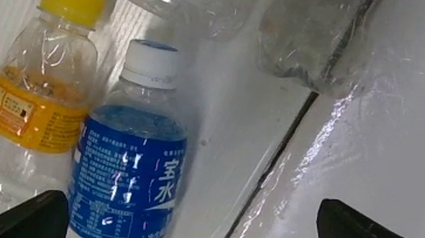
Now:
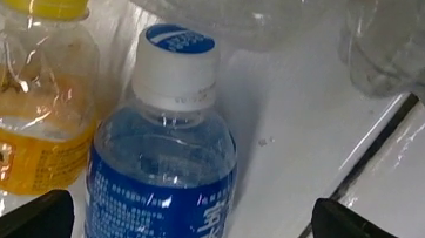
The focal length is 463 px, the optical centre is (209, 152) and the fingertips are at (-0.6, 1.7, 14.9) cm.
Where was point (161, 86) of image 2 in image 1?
[143, 68]
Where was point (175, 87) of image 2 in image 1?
[152, 69]
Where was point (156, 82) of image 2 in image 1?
[140, 65]
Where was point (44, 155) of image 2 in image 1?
[54, 116]
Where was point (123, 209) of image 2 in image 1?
[108, 155]
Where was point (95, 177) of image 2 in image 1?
[88, 136]
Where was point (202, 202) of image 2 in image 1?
[164, 154]
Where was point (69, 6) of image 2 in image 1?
[87, 18]
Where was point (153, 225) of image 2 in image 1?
[128, 168]
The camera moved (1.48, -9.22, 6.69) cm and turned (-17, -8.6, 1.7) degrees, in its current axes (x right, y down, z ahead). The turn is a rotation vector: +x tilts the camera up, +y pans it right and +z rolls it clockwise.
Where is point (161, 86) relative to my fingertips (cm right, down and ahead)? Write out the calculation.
In image 1: (143, 68)
Lens distortion: small
With the camera's turn undone = (143, 68) rotated by (17, 8.6, -1.7) degrees = (205, -84)
Parallax in y = -84 - 86 = -170 px
Pixels from centre = -84 - 152 = -236 px
Depth = (focal length * move down - pixels from centre * move ahead) / parallax = (463 * (-9.22) - (-236) * 6.69) / (-170) = (-4268.86 - (-1578.84)) / (-170) = -2690.02 / (-170) = 15.8 cm
Right of the camera = (x - centre x) * depth / focal length = (161 - 209) * 15.8 / 463 = -1.6 cm
Down from the camera = (y - centre y) * depth / focal length = (86 - 152) * 15.8 / 463 = -2.3 cm
Offset = (right, down, depth) - fingertips = (-1.6, -2.3, 15.8) - (-0.6, 1.7, 14.9) = (-1.0, -4.0, 0.9) cm
Is that point where the fingertips would close? no
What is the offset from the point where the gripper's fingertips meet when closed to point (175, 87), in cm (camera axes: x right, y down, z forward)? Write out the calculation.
In image 1: (152, 69)
Lens distortion: small
With the camera's turn undone = (152, 69) rotated by (17, 8.6, -1.7) degrees = (215, -84)
Parallax in y = -84 - 87 = -171 px
Pixels from centre = -84 - 152 = -236 px
Depth = (focal length * move down - pixels from centre * move ahead) / parallax = (463 * (-9.22) - (-236) * 6.69) / (-171) = (-4268.86 - (-1578.84)) / (-171) = -2690.02 / (-171) = 15.7 cm
Right of the camera = (x - centre x) * depth / focal length = (175 - 209) * 15.7 / 463 = -1.2 cm
Down from the camera = (y - centre y) * depth / focal length = (87 - 152) * 15.7 / 463 = -2.2 cm
Offset = (right, down, depth) - fingertips = (-1.2, -2.2, 15.7) - (-0.6, 1.7, 14.9) = (-0.6, -3.9, 0.8) cm
Is that point where the fingertips would close? no
